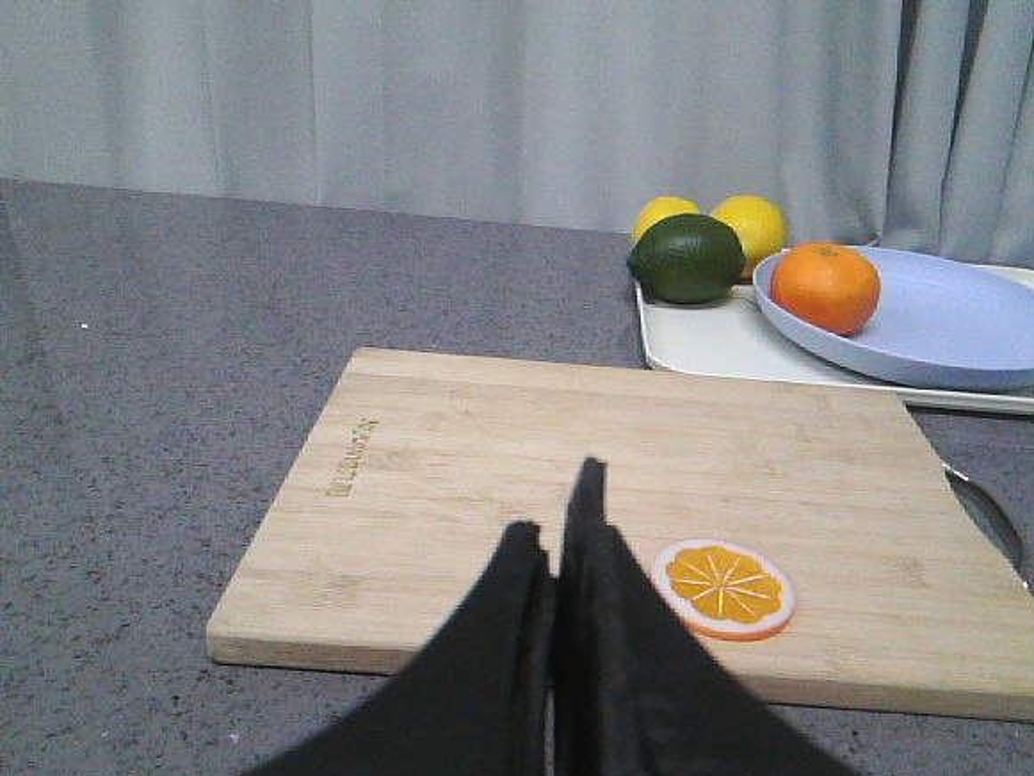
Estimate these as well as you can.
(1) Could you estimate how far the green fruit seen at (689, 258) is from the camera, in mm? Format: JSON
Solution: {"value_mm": 638}
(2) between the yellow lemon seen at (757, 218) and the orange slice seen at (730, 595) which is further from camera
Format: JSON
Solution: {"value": "yellow lemon"}
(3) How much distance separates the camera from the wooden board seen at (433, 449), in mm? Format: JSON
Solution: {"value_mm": 435}
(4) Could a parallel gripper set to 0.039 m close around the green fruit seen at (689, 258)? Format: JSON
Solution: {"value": false}
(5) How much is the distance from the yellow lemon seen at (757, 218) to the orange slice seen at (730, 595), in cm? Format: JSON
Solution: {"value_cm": 42.6}
